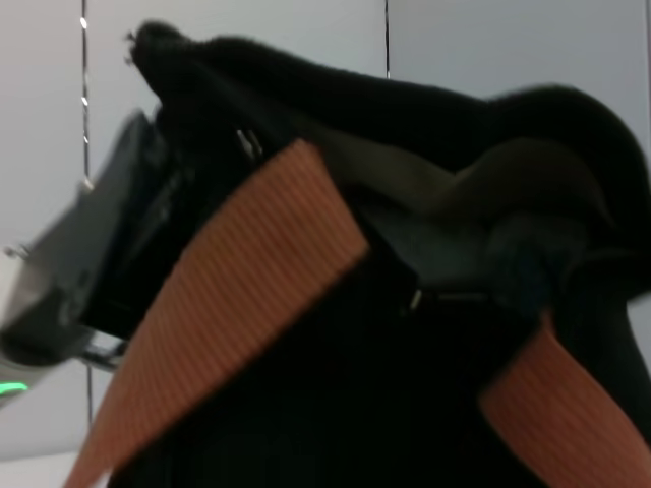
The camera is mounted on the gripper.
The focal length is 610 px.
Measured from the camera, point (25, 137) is 0.664 metres away.
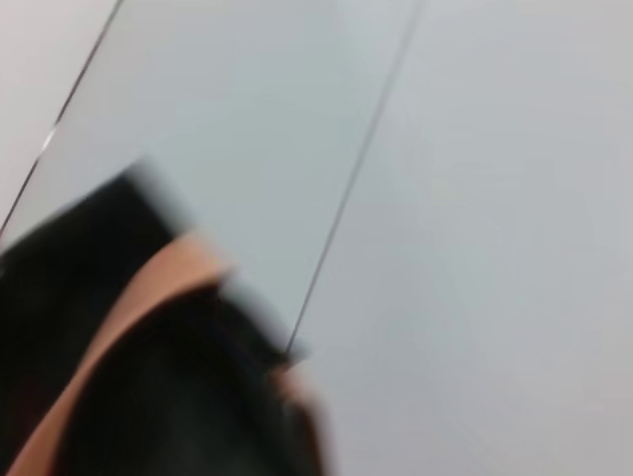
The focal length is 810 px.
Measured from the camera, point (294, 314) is 0.746 metres away.
